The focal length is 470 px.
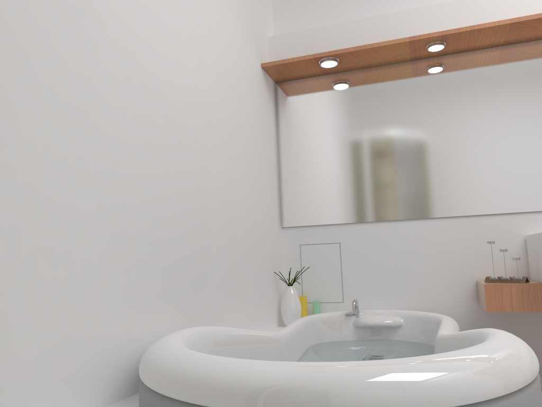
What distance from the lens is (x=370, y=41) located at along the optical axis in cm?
258

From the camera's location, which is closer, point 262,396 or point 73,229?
point 262,396

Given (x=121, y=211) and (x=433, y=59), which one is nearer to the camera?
(x=121, y=211)

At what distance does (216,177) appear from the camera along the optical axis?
6.41 ft

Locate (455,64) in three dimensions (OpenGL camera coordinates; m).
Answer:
(1.01, 0.76, -2.55)

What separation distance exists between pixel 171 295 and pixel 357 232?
1.36 meters

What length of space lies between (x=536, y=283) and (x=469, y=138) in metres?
0.84

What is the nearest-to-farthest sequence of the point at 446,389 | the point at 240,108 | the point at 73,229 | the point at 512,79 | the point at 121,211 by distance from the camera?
the point at 446,389 → the point at 73,229 → the point at 121,211 → the point at 240,108 → the point at 512,79

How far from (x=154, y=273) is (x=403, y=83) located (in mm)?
1837

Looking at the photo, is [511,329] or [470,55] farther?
[470,55]

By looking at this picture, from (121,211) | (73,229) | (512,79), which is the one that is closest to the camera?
(73,229)

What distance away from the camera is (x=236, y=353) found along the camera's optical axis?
5.19ft

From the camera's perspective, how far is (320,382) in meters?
0.82

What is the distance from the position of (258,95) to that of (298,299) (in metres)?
1.13

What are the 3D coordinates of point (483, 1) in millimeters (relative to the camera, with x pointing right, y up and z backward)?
(1093, 1038, -2414)

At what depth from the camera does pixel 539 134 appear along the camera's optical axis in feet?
7.82

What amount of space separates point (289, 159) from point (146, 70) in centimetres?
140

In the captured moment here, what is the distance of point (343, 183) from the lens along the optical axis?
268 centimetres

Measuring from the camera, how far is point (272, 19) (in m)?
2.92

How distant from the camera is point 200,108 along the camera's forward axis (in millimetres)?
1862

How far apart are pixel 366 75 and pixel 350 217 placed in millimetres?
820

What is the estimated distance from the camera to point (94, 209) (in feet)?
4.02

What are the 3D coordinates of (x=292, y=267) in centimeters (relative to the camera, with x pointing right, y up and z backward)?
(13, -37, -273)
